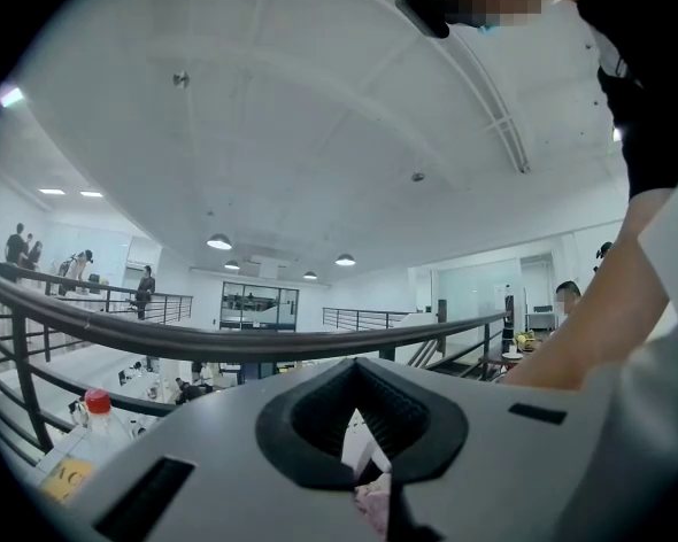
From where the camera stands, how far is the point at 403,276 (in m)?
4.627

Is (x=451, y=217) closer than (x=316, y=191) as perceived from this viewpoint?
Yes

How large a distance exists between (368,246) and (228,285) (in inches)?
218.83

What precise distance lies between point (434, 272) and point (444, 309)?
2056 millimetres

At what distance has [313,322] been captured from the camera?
22.429 feet

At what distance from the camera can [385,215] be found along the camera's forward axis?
4398 millimetres

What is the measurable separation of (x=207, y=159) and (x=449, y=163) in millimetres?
4409

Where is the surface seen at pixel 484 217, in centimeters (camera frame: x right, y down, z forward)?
(270.5, -99.9, 255.9)

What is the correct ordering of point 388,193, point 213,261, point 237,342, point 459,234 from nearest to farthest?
point 237,342 < point 459,234 < point 388,193 < point 213,261

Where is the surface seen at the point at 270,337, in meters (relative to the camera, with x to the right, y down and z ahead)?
(-0.185, 0.178, 0.440)

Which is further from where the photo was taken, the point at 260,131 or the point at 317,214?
the point at 317,214

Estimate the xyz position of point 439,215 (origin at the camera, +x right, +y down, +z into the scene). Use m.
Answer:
(2.191, -1.224, 3.350)

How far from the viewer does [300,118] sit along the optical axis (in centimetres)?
200.6

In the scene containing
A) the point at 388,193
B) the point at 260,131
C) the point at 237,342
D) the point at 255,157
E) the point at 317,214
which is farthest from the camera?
the point at 317,214

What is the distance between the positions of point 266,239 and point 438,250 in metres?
5.349

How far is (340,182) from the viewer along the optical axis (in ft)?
11.031

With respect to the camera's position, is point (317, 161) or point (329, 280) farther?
point (329, 280)

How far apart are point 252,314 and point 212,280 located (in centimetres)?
206.8

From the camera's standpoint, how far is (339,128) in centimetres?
215.5

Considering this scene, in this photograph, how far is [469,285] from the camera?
167.32 inches

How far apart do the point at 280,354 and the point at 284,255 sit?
6.781m

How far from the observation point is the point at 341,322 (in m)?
6.322

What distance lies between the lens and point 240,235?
17.870 ft
